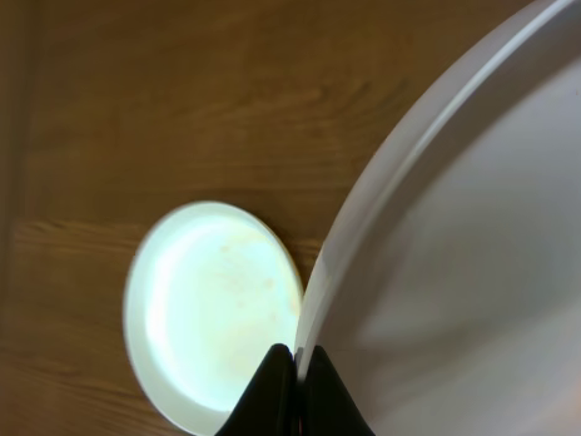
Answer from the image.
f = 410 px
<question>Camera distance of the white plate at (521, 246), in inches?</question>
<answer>about 4.1 inches</answer>
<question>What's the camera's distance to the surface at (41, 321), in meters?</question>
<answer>about 0.499 meters</answer>
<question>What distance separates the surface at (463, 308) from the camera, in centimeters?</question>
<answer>about 11.0 centimeters</answer>
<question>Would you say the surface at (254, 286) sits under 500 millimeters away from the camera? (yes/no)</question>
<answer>yes</answer>
